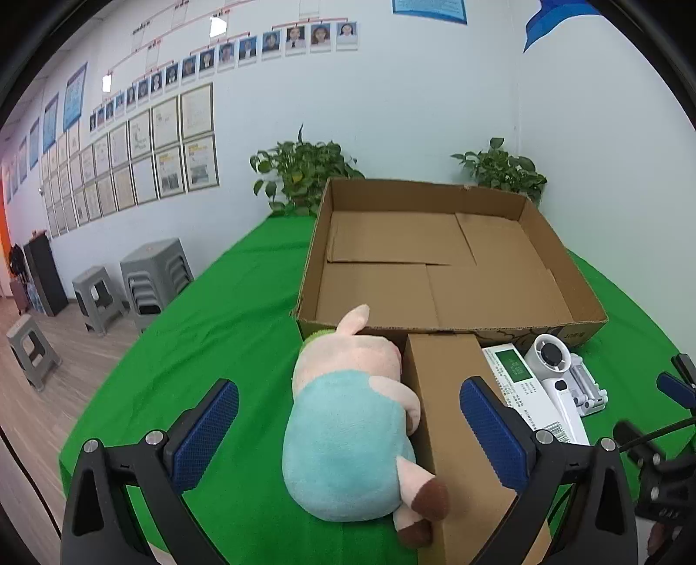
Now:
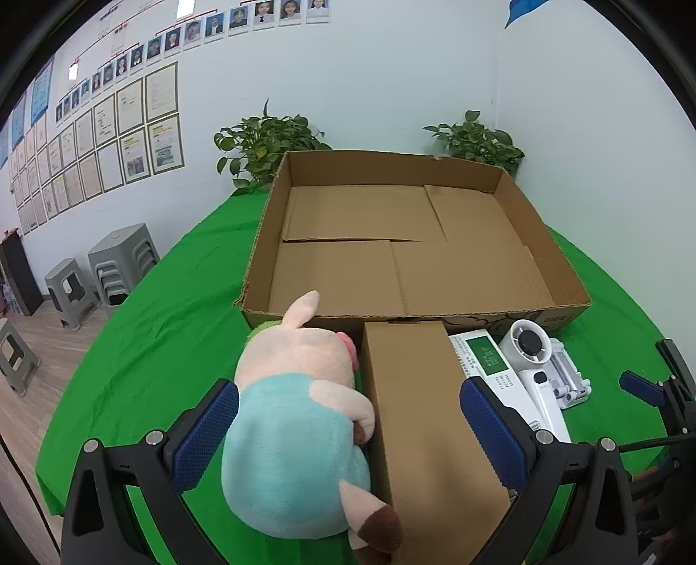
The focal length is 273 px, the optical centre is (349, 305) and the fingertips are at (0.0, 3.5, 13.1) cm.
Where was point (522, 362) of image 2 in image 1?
[545, 371]
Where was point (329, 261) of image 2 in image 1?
[370, 281]
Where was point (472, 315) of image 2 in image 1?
[500, 329]
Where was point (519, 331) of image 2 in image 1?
[542, 344]
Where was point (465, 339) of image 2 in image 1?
[494, 351]
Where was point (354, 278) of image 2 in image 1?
[393, 299]
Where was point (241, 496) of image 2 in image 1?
[303, 472]
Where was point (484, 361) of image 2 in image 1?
[511, 371]
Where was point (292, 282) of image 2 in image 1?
[338, 298]
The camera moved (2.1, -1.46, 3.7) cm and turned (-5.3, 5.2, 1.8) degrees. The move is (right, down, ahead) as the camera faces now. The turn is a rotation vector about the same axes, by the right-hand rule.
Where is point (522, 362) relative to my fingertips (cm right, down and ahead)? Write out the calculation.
In image 1: (545, 371)
Lens distortion: too large to triangulate
Depth by eye ≈ 23.5 cm
Right of the camera ≈ 17.8 cm
Down from the camera ≈ 5.8 cm
From the fingertips = (right, down, depth) - fingertips = (17.8, 5.8, 23.5) - (0.0, 3.5, 13.1) = (17.8, 2.3, 10.4) cm
Between the fingers? no
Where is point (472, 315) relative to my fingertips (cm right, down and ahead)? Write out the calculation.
In image 1: (500, 329)
Lens distortion: too large to triangulate
Depth by eye ≈ 26.6 cm
Right of the camera ≈ 12.9 cm
Down from the camera ≈ 1.0 cm
From the fingertips = (right, down, depth) - fingertips = (12.9, 1.0, 26.6) - (0.0, 3.5, 13.1) = (12.9, -2.5, 13.5) cm
Between the fingers? no
